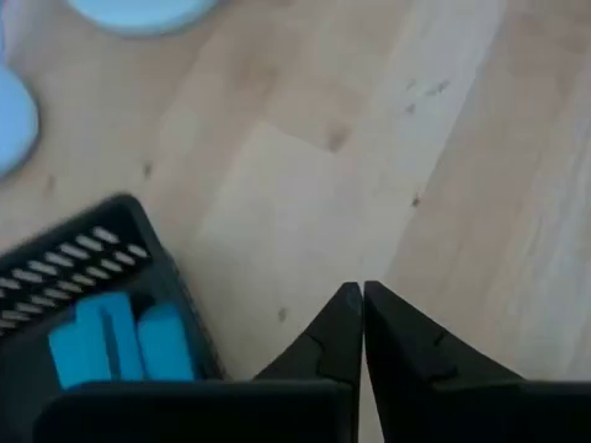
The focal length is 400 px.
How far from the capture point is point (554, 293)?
17.0 centimetres

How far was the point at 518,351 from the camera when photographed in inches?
6.55

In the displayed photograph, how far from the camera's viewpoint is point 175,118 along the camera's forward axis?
0.670ft

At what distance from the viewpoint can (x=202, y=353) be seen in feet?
0.53

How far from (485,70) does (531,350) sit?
136 millimetres

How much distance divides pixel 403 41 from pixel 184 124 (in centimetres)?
12.0

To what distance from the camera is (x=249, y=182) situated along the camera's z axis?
194mm

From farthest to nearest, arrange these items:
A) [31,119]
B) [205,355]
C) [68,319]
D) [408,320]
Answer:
[31,119], [68,319], [205,355], [408,320]

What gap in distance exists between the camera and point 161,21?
0.21 m

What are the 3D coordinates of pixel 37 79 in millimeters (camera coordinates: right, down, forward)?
(-134, -74, 215)

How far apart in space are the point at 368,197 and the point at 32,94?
0.18 meters

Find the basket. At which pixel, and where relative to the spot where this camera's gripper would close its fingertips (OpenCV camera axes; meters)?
(36, 277), offset (-0.117, 0.001, 0.050)

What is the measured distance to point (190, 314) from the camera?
16.0 cm

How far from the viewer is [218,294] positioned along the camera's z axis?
18.3 centimetres

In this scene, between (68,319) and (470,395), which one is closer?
(470,395)

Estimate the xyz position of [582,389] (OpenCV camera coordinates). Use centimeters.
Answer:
(2.5, 1.5, 3.3)

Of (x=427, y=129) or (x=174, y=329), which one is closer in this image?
(x=174, y=329)

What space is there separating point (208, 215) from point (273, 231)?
0.03 metres
